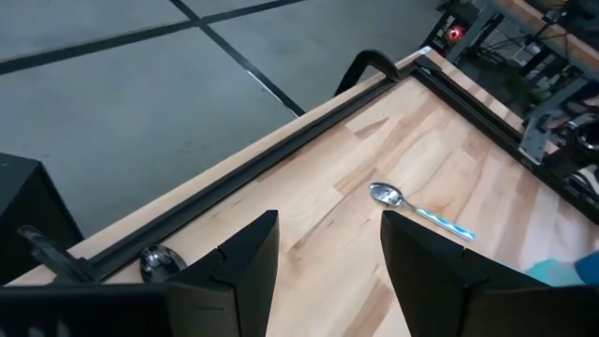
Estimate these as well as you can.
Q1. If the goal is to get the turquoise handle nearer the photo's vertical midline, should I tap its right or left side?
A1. right

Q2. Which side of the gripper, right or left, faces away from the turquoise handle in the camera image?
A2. left

